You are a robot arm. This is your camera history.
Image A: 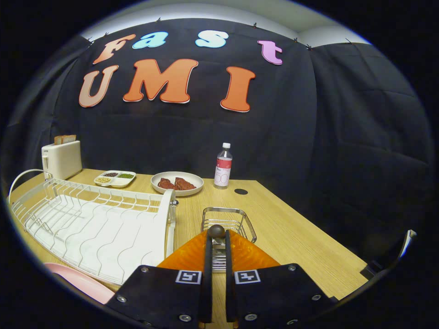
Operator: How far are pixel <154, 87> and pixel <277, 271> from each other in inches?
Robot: 31.1
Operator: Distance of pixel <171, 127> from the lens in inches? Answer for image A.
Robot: 25.2
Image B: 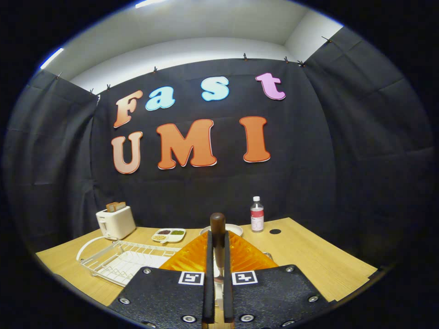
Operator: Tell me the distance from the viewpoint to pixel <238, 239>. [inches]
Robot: 4.7
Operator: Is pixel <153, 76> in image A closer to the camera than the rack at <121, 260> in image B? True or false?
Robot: false
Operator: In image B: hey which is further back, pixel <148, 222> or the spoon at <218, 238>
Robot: pixel <148, 222>
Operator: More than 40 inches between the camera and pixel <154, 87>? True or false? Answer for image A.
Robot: false
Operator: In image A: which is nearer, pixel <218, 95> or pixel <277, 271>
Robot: pixel <277, 271>
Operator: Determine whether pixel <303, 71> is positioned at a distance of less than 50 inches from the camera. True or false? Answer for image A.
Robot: true
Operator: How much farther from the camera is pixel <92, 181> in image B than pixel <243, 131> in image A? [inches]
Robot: 5.2
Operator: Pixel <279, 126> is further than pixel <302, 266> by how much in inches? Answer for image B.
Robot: 20.6
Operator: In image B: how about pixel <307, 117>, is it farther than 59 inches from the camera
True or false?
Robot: false
